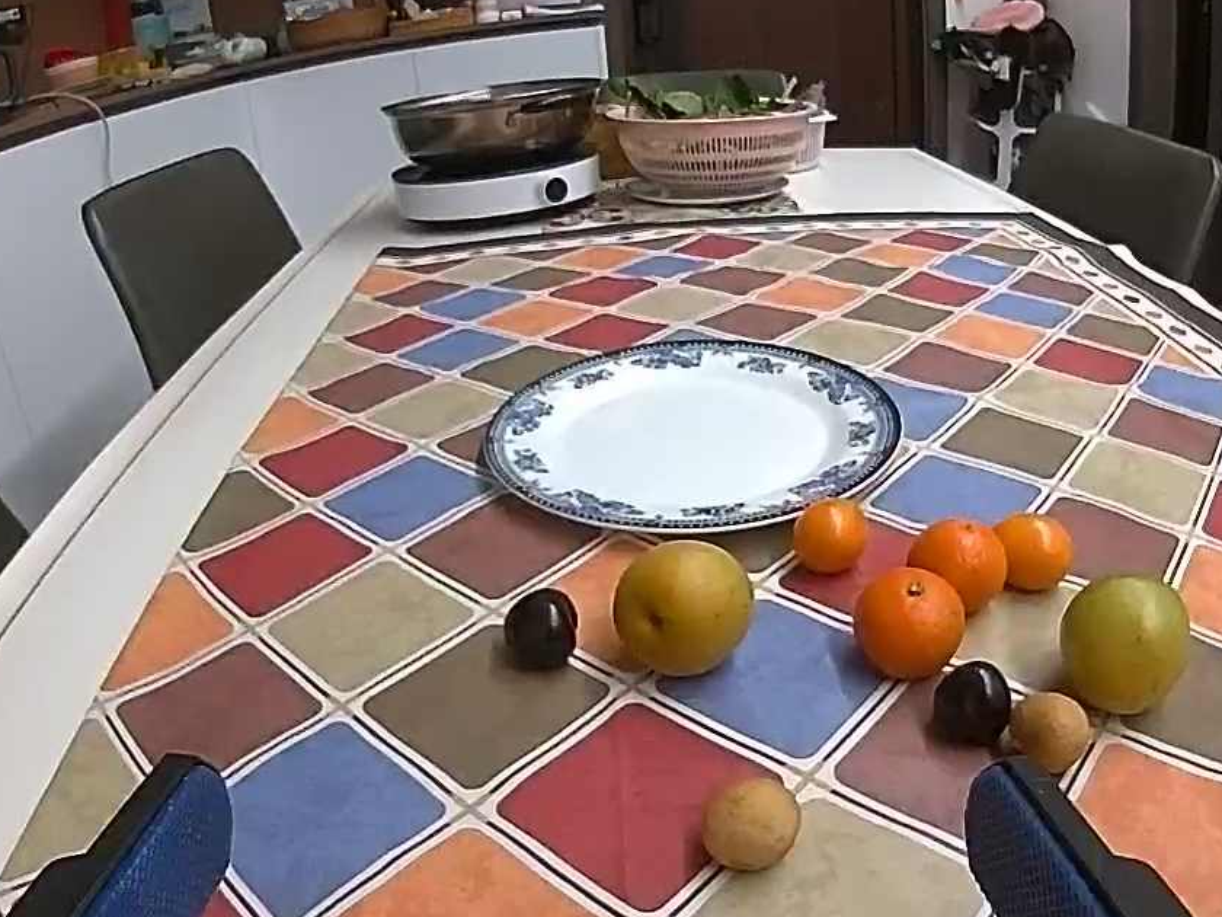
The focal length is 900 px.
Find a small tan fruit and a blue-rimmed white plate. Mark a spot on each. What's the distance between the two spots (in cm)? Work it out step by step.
Small tan fruit: at (749, 824), depth ~ 23.3 cm
Blue-rimmed white plate: at (668, 435), depth ~ 47.6 cm
Gap across the image ~ 12.6 cm
Depth gap = 47.6 - 23.3 = 24.3 cm
Distance = sqrt(gap across the image**2 + depth gap**2) = sqrt(12.6**2 + 24.3**2) = 27.4 cm
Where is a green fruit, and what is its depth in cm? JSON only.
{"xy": [1129, 626], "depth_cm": 25.5}
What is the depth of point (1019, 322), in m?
0.602
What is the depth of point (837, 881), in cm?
23.5
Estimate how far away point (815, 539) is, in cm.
35.1
